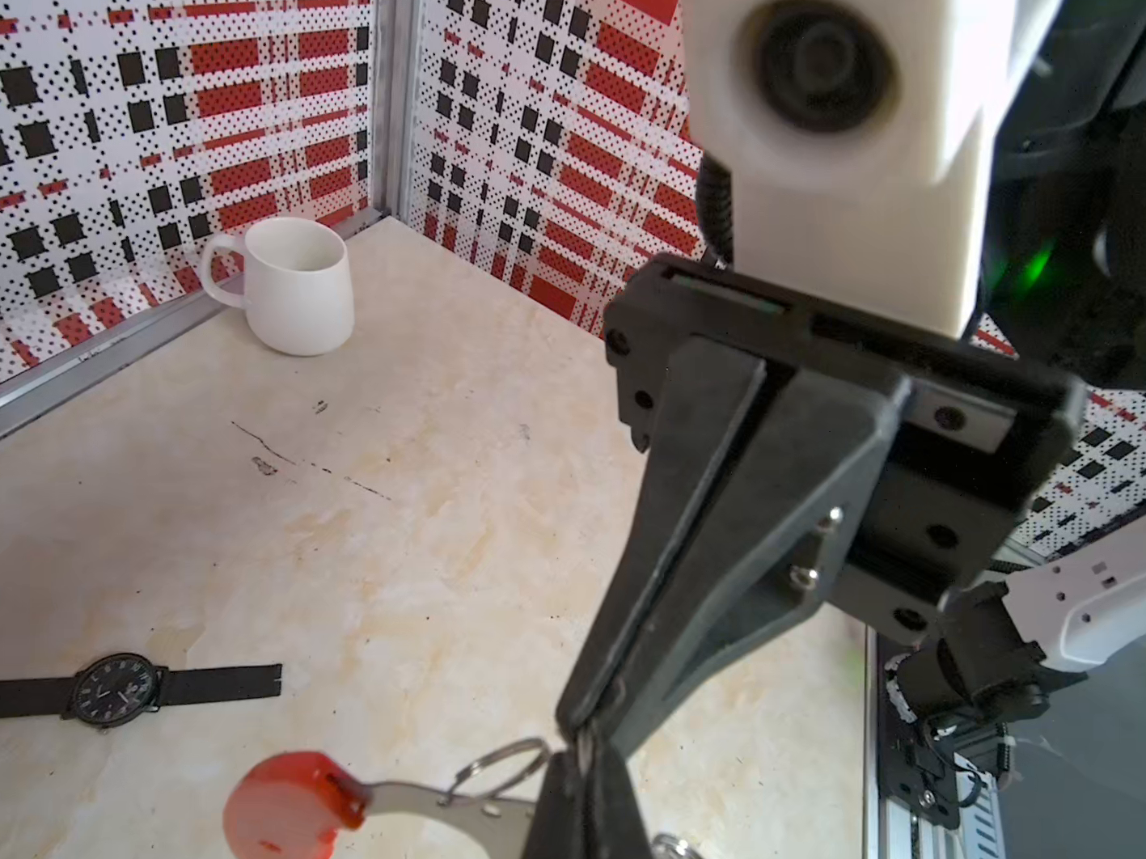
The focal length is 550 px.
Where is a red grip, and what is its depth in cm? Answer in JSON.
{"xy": [295, 797], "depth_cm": 13.4}
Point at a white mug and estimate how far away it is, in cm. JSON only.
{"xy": [295, 299], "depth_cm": 48.1}
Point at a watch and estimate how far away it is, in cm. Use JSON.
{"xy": [123, 687], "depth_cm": 32.7}
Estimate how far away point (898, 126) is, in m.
0.066
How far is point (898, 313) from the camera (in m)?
0.116
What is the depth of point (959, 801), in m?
0.456
